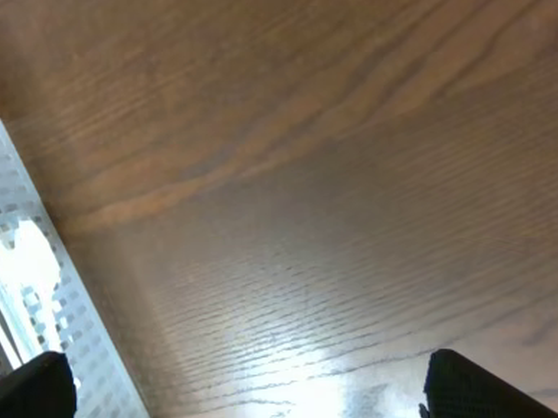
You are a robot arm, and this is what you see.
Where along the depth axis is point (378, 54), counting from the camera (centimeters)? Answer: 31.3 centimeters
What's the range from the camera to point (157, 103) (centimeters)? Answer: 34.1 centimeters
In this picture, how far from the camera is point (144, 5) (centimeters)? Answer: 33.1 centimeters
